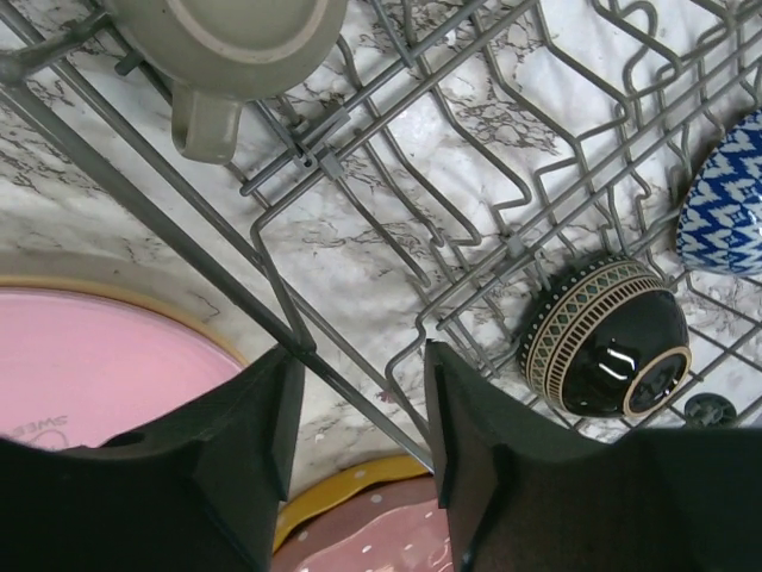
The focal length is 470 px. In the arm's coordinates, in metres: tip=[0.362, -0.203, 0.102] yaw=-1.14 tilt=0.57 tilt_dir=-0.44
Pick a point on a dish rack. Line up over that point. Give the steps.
Dish rack: pixel (599, 196)
Going straight down, the gripper lands at: (289, 252)
Gap right in the picture ~ 0.183 m
Gap up in the picture ~ 0.005 m
Picture right, in the arm's axes = (cos(yaw), sin(yaw)) = (cos(-1.14), sin(-1.14)) = (0.418, -0.909)
Picture up, in the arm's axes = (-sin(yaw), cos(yaw)) = (0.909, 0.418)
Move = gap right * picture right + gap up * picture up = 0.183 * (0.418, -0.909) + 0.005 * (0.909, 0.418) = (0.081, -0.164) m
Target = tip + move = (0.362, -0.203) + (0.081, -0.164) = (0.443, -0.367) m
Length of the move = sqrt(0.081**2 + (-0.164)**2) = 0.183 m
Lined up to begin with (within 0.02 m)? 0.183 >= 0.02, so no
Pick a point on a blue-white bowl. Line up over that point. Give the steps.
Blue-white bowl: pixel (720, 215)
Going straight down, the gripper lands at: (289, 252)
Gap right in the picture ~ 0.255 m
Gap up in the picture ~ -0.008 m (as if seen from straight overhead; perspective puts the point's pixel above the landing spot)
Picture right, in the arm's axes = (cos(yaw), sin(yaw)) = (cos(-1.14), sin(-1.14)) = (0.418, -0.909)
Picture up, in the arm's axes = (-sin(yaw), cos(yaw)) = (0.909, 0.418)
Move = gap right * picture right + gap up * picture up = 0.255 * (0.418, -0.909) + (-0.008) * (0.909, 0.418) = (0.099, -0.235) m
Target = tip + move = (0.362, -0.203) + (0.099, -0.235) = (0.461, -0.438) m
Length of the move = sqrt(0.099**2 + (-0.235)**2) = 0.255 m
Lined up to begin with (within 0.02 m)? 0.255 >= 0.02, so no
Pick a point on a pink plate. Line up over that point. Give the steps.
Pink plate: pixel (93, 366)
Going straight down, the gripper lands at: (289, 252)
Gap right in the picture ~ -0.088 m
Gap up in the picture ~ -0.028 m
Picture right, in the arm's axes = (cos(yaw), sin(yaw)) = (cos(-1.14), sin(-1.14)) = (0.418, -0.909)
Picture up, in the arm's axes = (-sin(yaw), cos(yaw)) = (0.909, 0.418)
Move = gap right * picture right + gap up * picture up = -0.088 * (0.418, -0.909) + (-0.028) * (0.909, 0.418) = (-0.062, 0.068) m
Target = tip + move = (0.362, -0.203) + (-0.062, 0.068) = (0.300, -0.135) m
Length of the move = sqrt((-0.062)**2 + 0.068**2) = 0.092 m
Lined up to begin with (within 0.02 m)? 0.092 >= 0.02, so no
